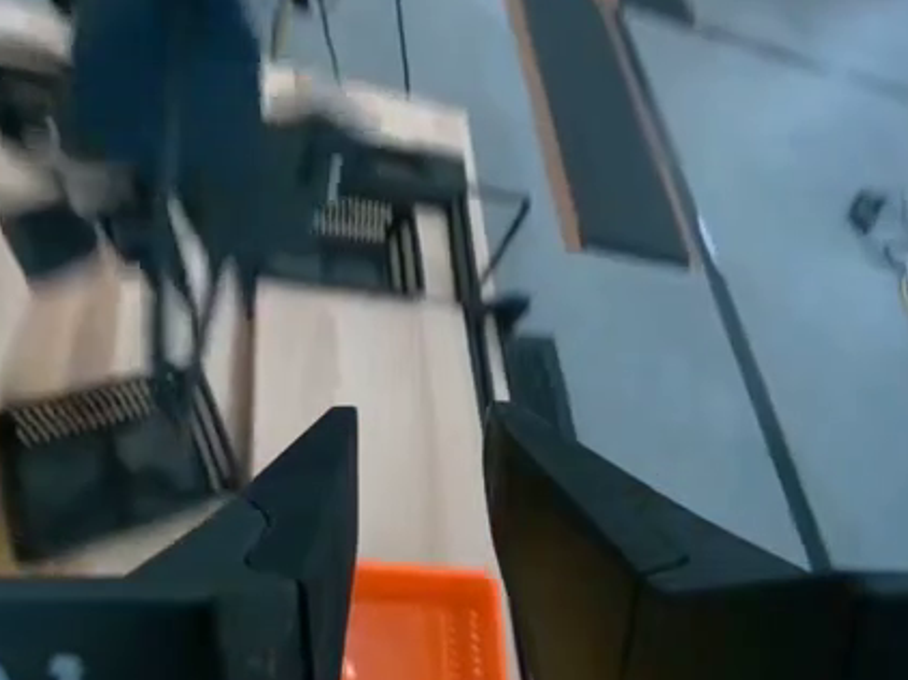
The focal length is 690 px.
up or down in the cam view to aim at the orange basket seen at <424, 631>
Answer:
Down.
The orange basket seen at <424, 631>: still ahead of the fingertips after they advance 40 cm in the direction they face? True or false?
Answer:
False.
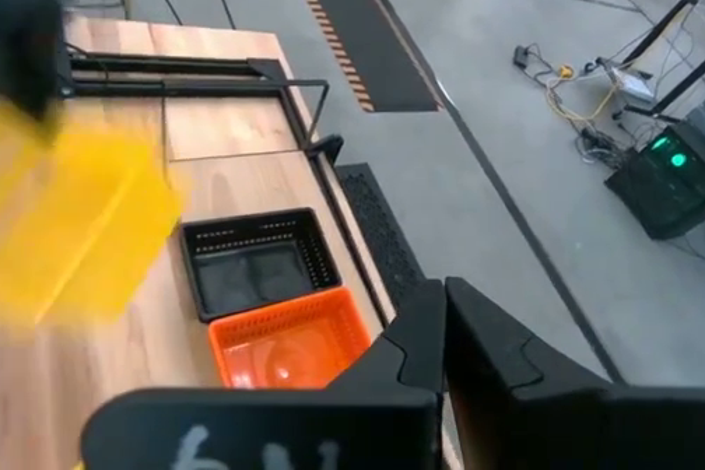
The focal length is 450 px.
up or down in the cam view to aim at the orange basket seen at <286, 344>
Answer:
Down.
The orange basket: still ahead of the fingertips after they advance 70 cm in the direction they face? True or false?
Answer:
False.
